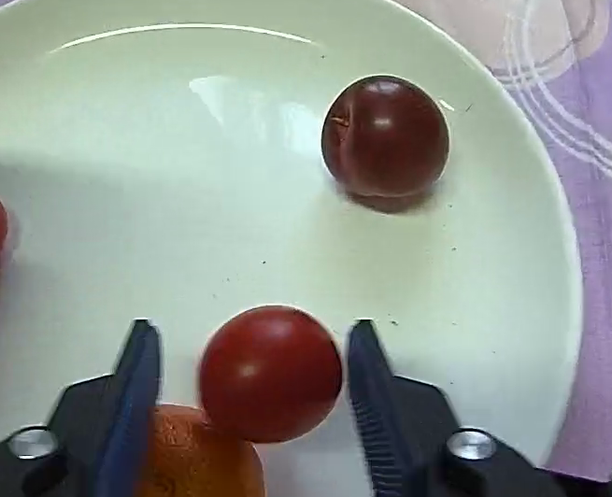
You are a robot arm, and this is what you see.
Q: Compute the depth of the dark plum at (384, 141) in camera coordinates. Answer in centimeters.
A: 16.8
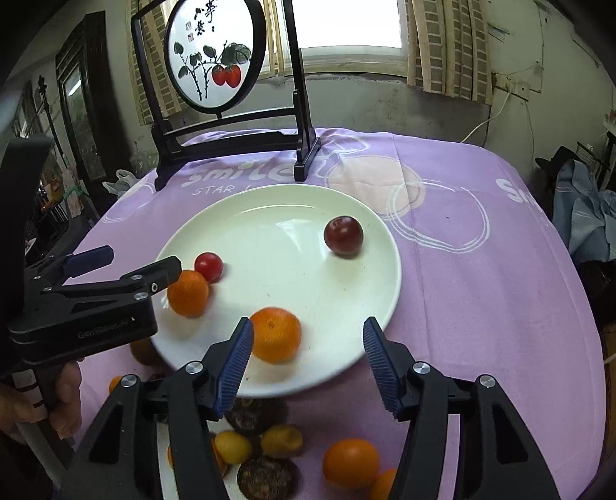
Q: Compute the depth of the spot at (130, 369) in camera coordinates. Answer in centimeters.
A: 17.8
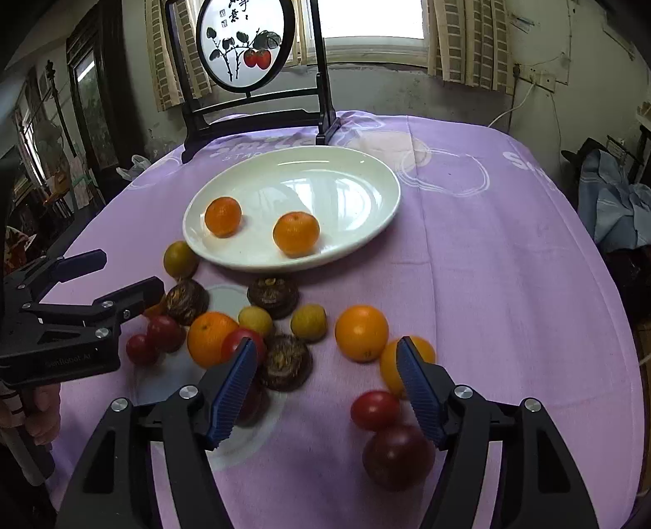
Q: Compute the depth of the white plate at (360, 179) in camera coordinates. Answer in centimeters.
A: 32.4
